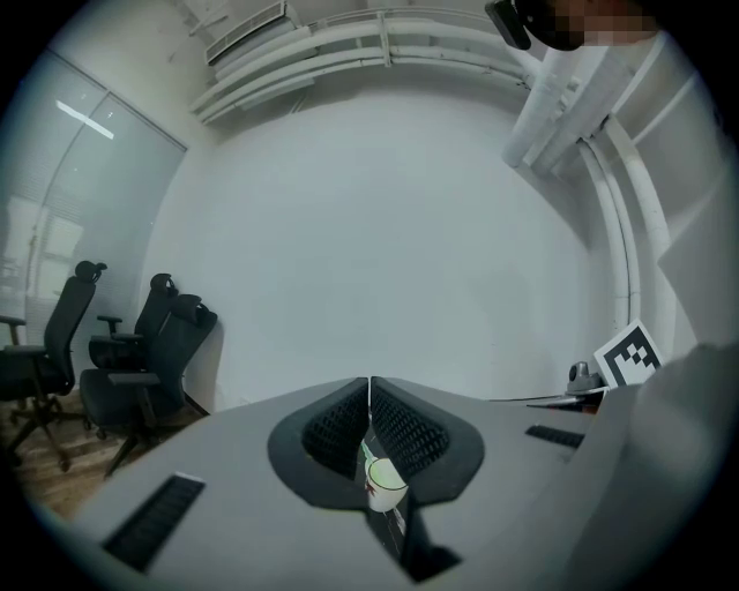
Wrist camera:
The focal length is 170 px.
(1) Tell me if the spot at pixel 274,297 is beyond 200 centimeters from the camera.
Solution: No
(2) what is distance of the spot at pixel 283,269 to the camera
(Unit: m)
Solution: Roughly 0.920 meters
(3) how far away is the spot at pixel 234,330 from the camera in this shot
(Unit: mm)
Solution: Roughly 947 millimeters
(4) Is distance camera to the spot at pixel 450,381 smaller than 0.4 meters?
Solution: No
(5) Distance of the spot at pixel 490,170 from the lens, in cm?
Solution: Roughly 78.4 centimeters
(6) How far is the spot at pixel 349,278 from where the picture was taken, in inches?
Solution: Roughly 33.5 inches
